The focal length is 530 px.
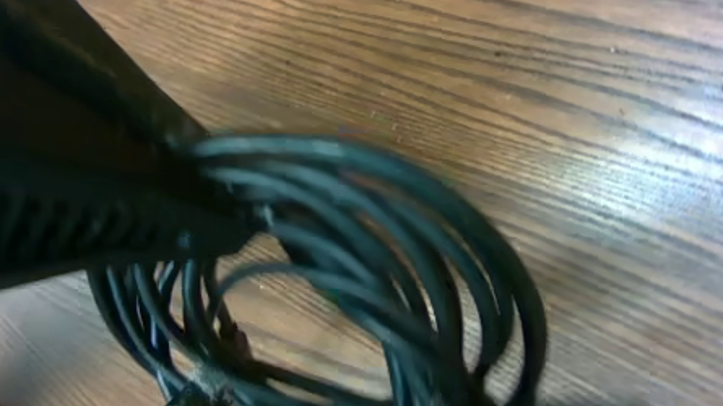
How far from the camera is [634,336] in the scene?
18.2 cm

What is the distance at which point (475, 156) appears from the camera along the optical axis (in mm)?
212

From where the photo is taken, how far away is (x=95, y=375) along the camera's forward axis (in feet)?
1.050

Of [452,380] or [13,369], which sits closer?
[452,380]

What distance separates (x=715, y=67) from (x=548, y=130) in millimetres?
54

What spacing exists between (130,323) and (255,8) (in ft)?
0.623

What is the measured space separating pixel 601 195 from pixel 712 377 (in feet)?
0.218

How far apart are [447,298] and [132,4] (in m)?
0.301

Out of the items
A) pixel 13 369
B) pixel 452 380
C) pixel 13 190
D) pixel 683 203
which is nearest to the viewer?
pixel 13 190

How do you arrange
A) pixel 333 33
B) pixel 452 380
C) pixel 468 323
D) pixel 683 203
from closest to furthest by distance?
pixel 452 380 < pixel 683 203 < pixel 468 323 < pixel 333 33

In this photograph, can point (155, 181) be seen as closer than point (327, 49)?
Yes

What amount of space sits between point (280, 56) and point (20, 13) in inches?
7.68

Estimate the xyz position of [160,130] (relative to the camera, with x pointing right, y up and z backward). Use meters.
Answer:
(-0.039, 0.014, -0.100)

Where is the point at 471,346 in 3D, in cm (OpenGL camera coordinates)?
(4.3, -5.6, -20.6)

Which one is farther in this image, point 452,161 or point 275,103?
point 275,103

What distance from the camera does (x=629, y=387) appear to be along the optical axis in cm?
18.1

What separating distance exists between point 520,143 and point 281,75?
12.3 cm

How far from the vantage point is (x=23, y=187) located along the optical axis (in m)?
0.075

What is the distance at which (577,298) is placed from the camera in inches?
7.51

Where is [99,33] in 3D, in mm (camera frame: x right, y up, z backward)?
(-47, 31, -93)

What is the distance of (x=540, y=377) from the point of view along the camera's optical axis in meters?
0.194

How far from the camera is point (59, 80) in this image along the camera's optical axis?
0.260ft

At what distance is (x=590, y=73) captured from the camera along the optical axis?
0.637 ft
